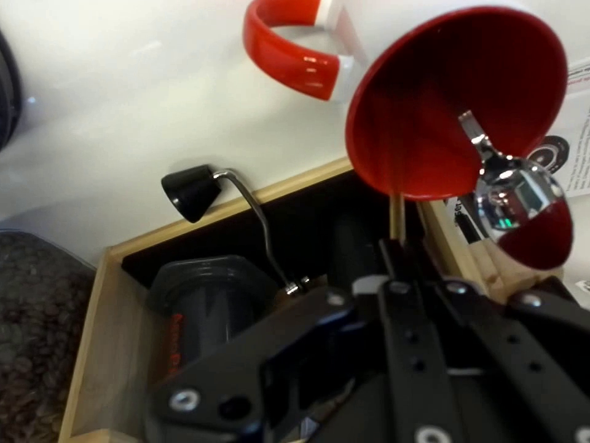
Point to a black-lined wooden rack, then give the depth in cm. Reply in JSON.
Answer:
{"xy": [112, 369], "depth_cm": 30.8}

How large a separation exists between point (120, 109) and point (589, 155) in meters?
0.34

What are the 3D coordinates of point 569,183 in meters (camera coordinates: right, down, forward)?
(0.225, -0.031, 0.358)

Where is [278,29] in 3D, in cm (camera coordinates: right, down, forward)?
(-0.9, -10.9, 25.7)

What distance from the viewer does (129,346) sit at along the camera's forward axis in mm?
330

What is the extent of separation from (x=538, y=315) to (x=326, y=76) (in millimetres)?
117

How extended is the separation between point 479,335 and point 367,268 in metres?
0.20

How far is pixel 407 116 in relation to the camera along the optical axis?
0.714ft

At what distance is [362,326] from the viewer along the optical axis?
0.395 feet

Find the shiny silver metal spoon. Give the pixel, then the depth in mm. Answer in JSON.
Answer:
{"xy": [524, 211], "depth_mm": 192}

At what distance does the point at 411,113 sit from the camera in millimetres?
218

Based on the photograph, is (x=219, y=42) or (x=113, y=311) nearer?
(x=219, y=42)

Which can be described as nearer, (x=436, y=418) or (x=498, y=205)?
(x=436, y=418)

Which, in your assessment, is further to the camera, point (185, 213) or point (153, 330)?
point (153, 330)

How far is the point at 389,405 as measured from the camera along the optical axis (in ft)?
0.26

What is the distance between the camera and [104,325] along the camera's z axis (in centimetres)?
32.2

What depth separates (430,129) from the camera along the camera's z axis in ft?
0.71

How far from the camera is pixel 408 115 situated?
21.8 cm

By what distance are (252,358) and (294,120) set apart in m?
0.23
